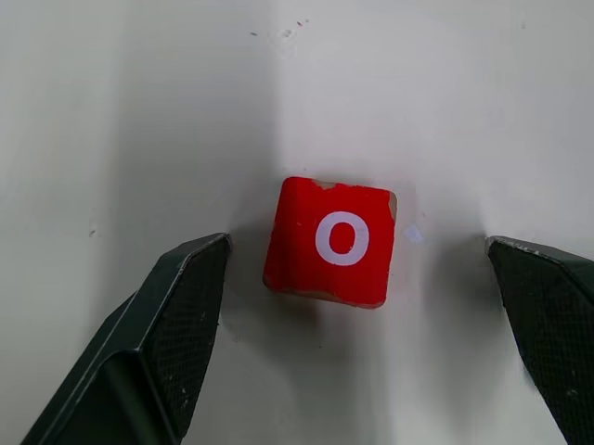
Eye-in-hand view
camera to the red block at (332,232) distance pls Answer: approx. 9.5 centimeters
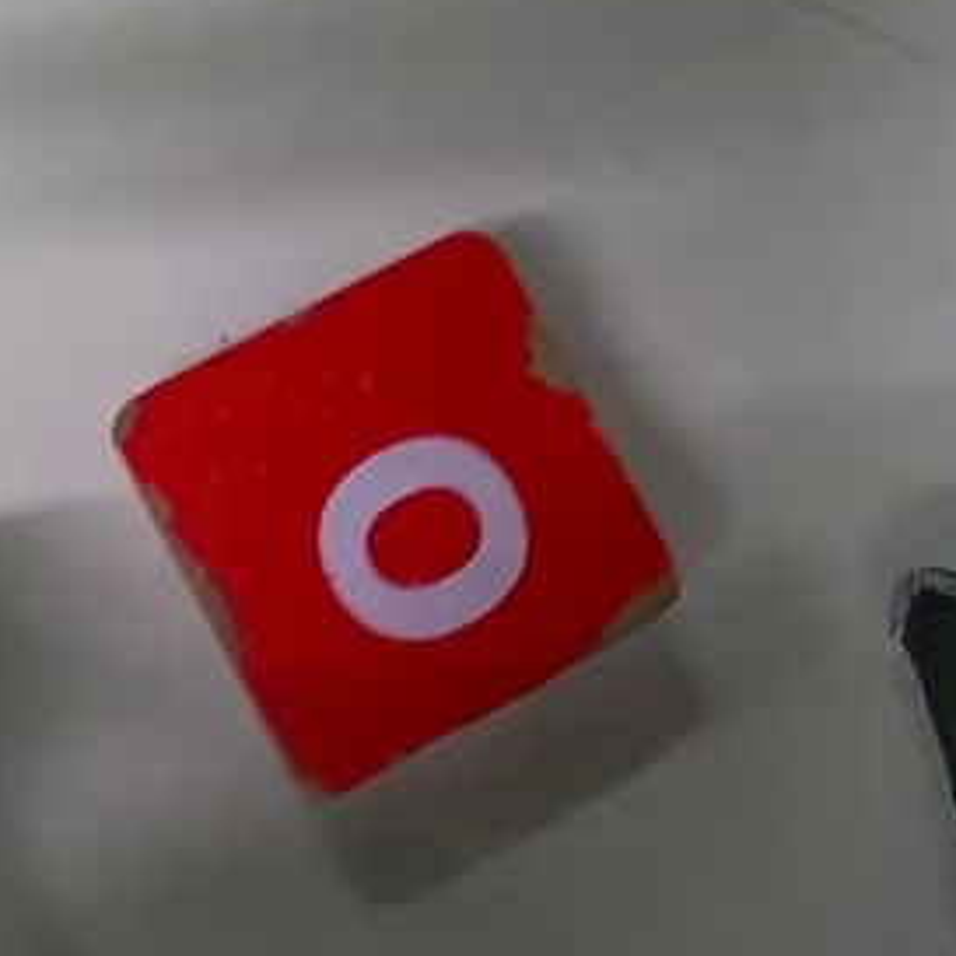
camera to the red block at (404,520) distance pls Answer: approx. 9.9 centimeters
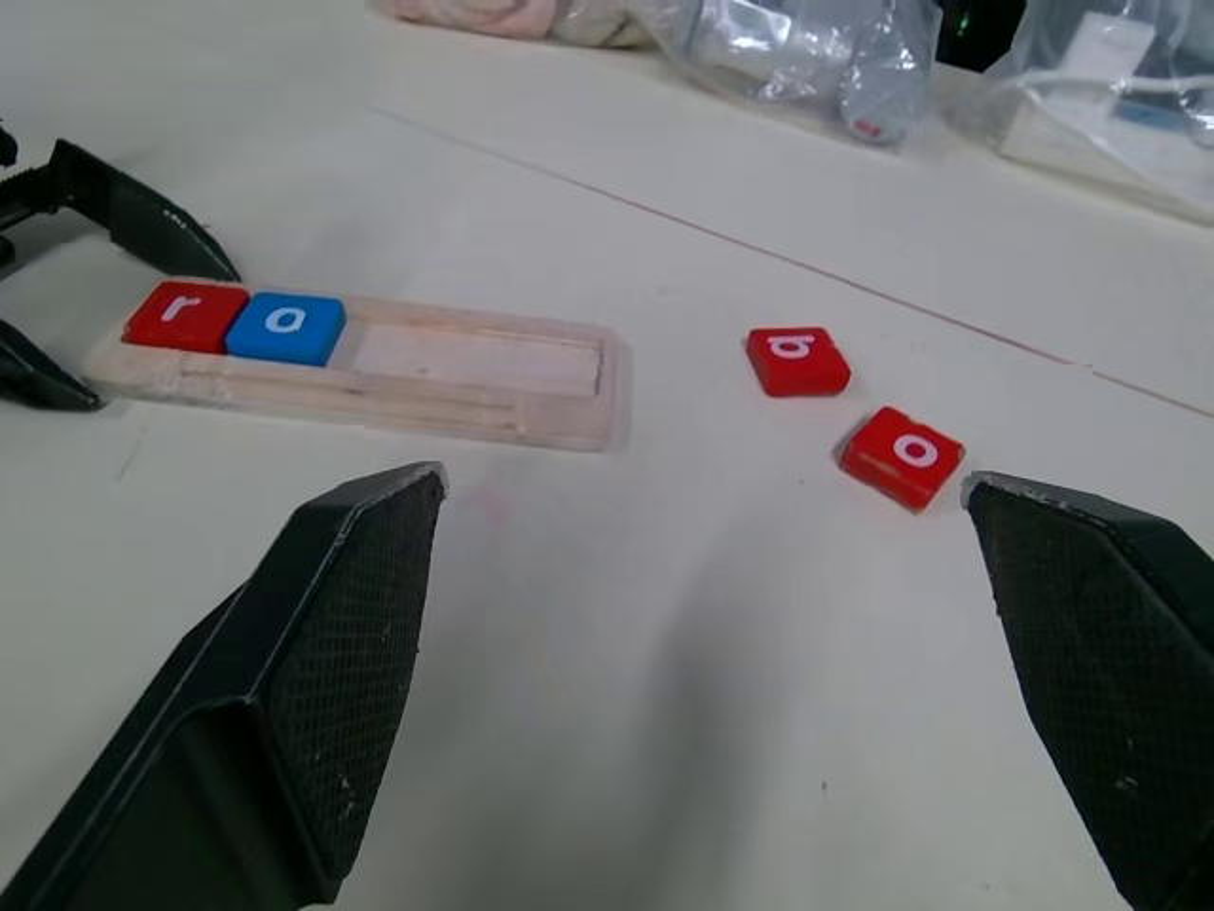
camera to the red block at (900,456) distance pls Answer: approx. 24.2 centimeters
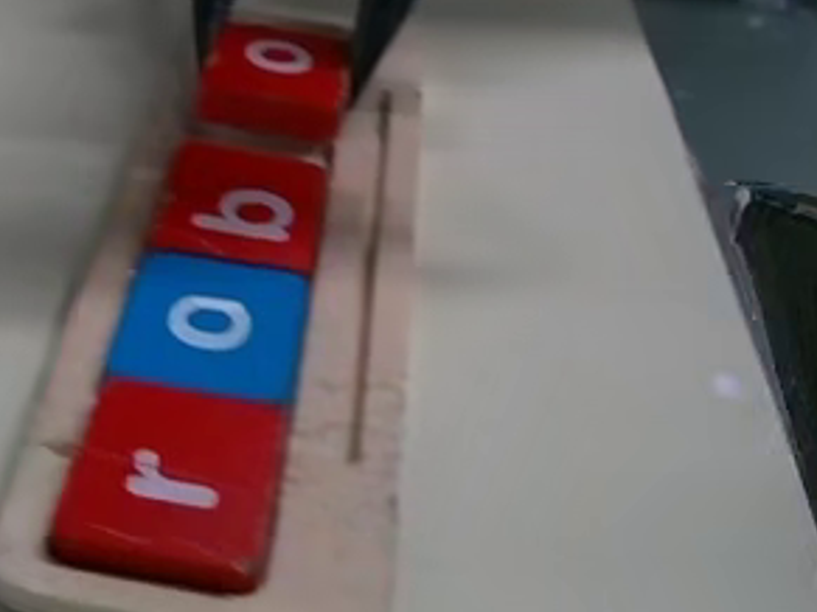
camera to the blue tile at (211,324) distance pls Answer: approx. 19.4 centimeters
